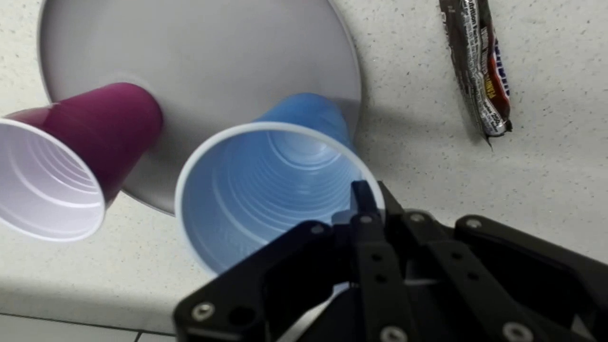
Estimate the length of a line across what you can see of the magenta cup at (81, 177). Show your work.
Actual size ≈ 10.2 cm
Opposite edges: (81, 94), (81, 239)
Size in the image = 239 − 94 = 145 px
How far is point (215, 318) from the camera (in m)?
0.081
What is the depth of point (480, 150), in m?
0.321
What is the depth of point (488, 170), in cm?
33.1
